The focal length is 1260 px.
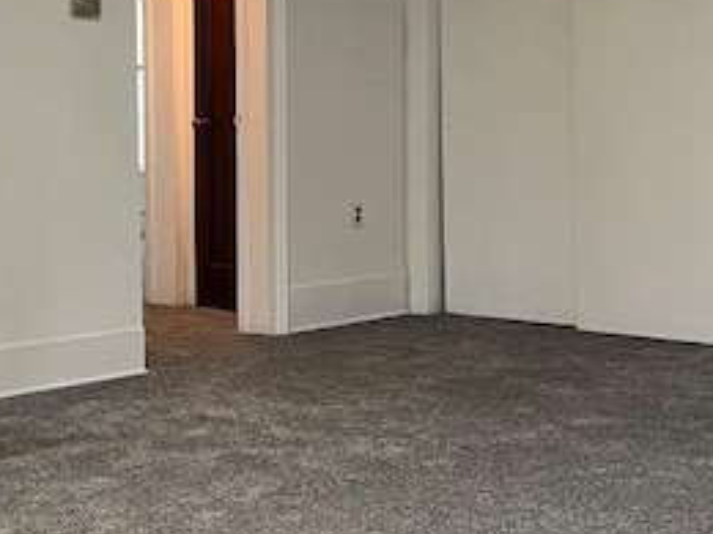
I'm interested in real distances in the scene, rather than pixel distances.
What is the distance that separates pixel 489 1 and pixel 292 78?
1.05 metres

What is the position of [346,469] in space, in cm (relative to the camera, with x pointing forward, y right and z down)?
(322, -3, 50)

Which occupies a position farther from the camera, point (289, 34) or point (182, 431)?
point (289, 34)

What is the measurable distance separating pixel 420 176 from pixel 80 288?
2132mm

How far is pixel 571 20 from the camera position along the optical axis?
5512 millimetres

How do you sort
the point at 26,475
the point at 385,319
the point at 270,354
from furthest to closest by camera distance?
the point at 385,319, the point at 270,354, the point at 26,475

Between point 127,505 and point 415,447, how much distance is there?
0.88m

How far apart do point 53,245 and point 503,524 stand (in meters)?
2.02

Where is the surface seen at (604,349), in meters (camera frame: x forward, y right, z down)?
(5.07, 0.95, 0.31)

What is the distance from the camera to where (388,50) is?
5832 millimetres

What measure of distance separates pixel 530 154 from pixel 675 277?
0.87m

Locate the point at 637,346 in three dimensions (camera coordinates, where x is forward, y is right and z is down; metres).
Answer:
(5.15, 1.09, 0.30)

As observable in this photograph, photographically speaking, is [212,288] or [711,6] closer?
[711,6]

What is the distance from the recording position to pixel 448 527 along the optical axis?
279 centimetres

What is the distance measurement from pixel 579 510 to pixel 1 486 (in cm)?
134

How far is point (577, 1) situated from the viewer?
5.40 meters

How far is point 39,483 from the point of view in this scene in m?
3.05

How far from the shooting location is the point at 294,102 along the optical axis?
17.7ft

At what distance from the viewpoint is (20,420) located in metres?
3.71

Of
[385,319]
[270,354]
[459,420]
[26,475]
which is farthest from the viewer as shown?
[385,319]

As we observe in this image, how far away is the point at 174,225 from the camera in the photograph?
245 inches

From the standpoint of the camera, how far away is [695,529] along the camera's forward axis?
110 inches
